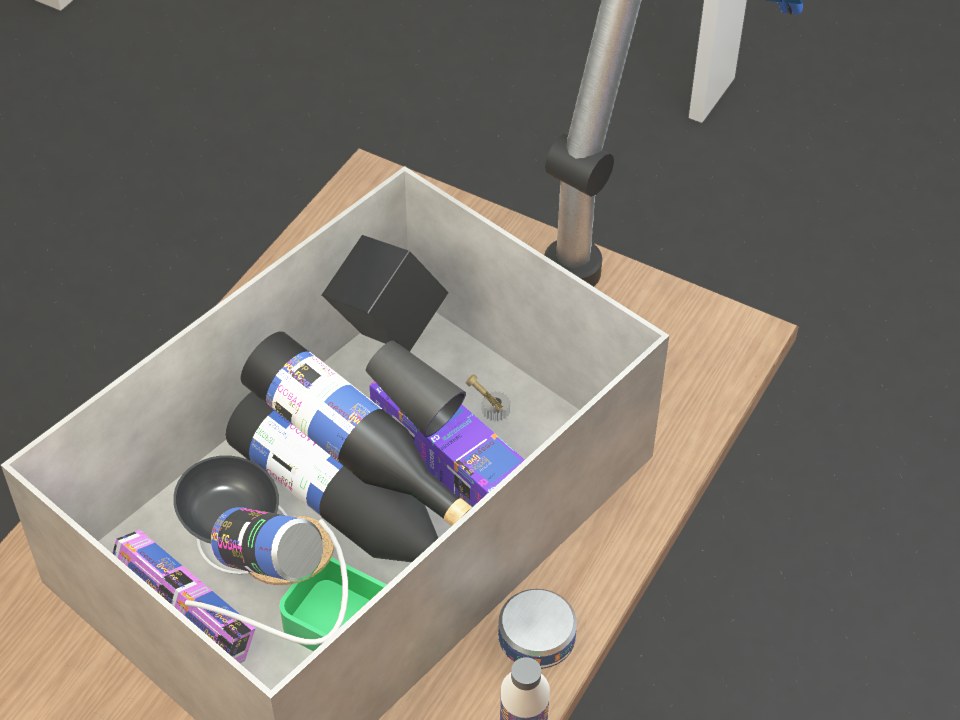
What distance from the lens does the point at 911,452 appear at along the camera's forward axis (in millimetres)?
2936

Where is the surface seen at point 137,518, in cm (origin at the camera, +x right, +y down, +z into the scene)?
(-39.6, 18.3, 195.6)

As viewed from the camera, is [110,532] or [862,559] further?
[862,559]

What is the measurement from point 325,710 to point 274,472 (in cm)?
35.0

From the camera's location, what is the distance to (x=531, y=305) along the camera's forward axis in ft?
6.564

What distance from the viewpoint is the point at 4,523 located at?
2.829 m

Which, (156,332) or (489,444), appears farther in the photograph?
(156,332)

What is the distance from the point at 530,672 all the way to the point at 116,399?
0.532m

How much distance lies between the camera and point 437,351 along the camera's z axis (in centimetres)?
212.3

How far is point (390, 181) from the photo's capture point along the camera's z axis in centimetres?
200.9

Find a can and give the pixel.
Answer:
(537, 627)

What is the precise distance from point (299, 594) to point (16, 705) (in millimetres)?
320

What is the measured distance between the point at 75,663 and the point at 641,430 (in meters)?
0.680

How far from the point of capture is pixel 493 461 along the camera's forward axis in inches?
75.71

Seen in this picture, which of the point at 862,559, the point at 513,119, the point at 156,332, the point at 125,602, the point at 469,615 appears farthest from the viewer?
the point at 513,119

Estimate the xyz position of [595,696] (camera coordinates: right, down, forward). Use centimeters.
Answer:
(17.9, 52.2, 262.6)

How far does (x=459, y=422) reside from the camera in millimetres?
1959

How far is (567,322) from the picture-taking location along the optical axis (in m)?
1.969

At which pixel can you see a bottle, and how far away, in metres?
(524,692), 1.695 metres
